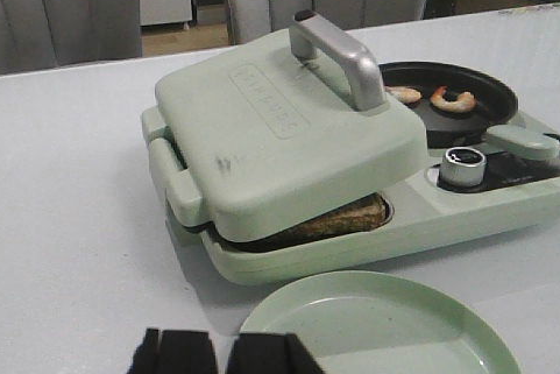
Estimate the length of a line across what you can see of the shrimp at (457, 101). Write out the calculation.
True size ≈ 4.4 cm
Opposite edges: (430, 96), (474, 105)
Apparent size = sqrt((474 - 430)^2 + (105 - 96)^2) = 45 px
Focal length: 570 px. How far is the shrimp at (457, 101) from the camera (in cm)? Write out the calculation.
Depth = focal length * true size / apparent size = 570 * 4.4 / 45 = 55.7 cm
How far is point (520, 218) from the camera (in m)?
0.469
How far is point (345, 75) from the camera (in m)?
0.427
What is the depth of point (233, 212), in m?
0.389
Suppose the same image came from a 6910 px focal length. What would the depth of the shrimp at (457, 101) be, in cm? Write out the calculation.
Depth = focal length * true size / apparent size = 6910 * 4.4 / 45 = 675.6 cm
